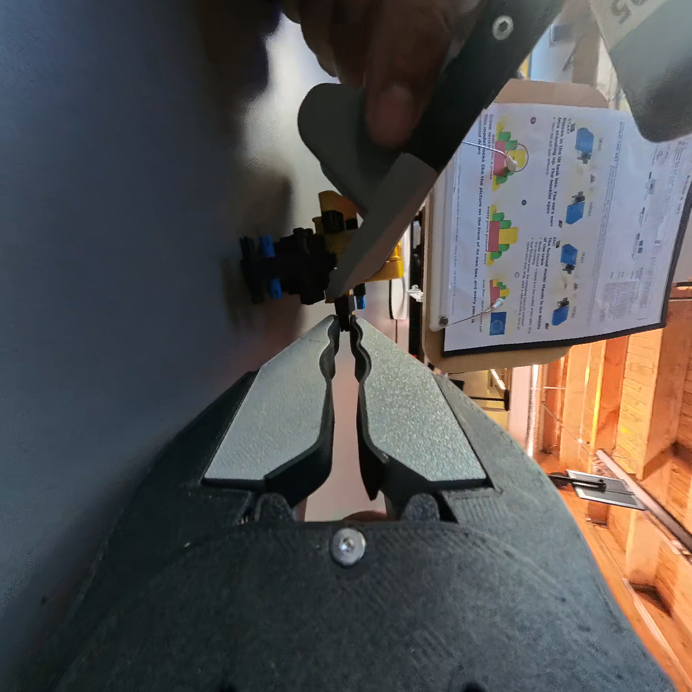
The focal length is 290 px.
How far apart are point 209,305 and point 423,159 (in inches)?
3.50

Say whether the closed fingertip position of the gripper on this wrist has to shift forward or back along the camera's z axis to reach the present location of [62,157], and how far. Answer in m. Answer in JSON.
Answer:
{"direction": "back", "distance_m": 0.091}

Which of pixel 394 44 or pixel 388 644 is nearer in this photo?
pixel 388 644

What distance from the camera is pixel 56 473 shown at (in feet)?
0.20

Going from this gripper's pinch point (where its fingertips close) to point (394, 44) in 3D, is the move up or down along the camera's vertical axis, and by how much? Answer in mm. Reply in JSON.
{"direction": "up", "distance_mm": 80}

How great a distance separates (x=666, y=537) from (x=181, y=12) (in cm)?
492.3

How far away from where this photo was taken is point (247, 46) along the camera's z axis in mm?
116

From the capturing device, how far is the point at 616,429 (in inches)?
174.33

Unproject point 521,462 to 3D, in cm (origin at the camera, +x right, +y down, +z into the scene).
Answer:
(4.1, 2.7, 6.8)

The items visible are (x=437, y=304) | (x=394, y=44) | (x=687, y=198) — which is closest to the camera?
(x=394, y=44)

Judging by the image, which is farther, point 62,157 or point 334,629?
point 62,157

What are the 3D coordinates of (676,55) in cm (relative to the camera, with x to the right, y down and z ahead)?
(12.1, -10.7, 10.6)

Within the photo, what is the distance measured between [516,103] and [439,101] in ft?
1.15

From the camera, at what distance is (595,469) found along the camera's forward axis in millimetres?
4569

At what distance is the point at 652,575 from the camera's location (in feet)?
12.30

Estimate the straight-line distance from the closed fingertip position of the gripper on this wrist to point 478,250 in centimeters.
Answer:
28.4

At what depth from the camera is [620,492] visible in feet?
5.77

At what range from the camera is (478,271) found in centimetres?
36.6

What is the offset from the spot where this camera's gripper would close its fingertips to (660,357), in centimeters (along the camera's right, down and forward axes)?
(369.1, 14.7, 325.8)

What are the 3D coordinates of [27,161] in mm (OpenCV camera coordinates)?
(-63, -36, 57)

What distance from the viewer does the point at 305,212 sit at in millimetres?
168

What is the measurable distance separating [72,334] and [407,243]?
1.630 ft

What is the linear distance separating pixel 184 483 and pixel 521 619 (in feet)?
0.21

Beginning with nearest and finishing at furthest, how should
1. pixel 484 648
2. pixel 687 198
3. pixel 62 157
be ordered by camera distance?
1. pixel 484 648
2. pixel 62 157
3. pixel 687 198

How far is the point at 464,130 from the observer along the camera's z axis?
9.3cm

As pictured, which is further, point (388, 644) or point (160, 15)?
point (160, 15)

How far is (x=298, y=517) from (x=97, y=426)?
5.09 inches
